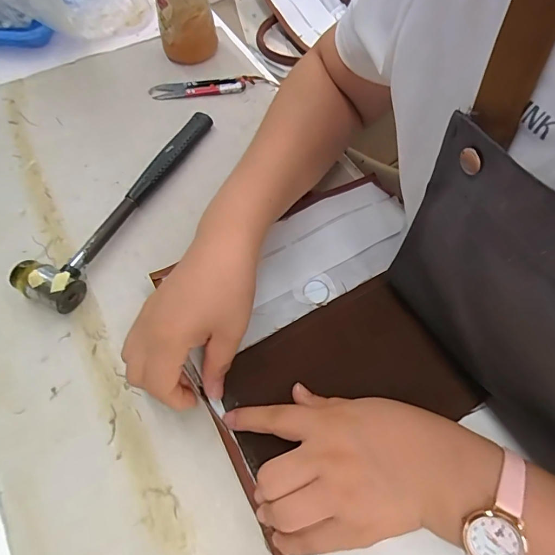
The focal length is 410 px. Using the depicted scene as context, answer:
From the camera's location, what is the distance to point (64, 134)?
444 millimetres

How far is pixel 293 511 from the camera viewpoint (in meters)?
0.25

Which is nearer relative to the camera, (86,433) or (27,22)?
(86,433)

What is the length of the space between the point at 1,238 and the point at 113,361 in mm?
166

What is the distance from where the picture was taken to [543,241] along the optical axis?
17.2cm

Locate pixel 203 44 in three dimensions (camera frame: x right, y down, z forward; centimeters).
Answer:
(-8.7, -27.7, 46.5)

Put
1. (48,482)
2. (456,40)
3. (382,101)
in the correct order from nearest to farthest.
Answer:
(456,40)
(48,482)
(382,101)

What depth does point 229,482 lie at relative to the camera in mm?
298

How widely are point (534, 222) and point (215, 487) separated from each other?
26.0cm

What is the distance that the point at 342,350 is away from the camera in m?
0.33

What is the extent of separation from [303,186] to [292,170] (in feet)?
0.11

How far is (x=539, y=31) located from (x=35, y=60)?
0.55 m

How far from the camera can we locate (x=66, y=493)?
0.30 metres

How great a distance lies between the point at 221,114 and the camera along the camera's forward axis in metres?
0.45

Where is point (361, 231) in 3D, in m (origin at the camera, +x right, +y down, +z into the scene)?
(0.077, -0.043, 0.366)

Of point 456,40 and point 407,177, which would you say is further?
point 407,177

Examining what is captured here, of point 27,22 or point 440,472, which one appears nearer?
point 440,472

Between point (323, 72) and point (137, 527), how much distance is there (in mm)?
368

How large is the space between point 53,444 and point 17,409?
0.04m

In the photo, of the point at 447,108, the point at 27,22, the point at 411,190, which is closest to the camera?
the point at 447,108

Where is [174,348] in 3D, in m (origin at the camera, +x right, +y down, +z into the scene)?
(-0.065, 0.045, 0.272)

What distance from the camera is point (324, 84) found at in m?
0.34

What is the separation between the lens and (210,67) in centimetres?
47.6
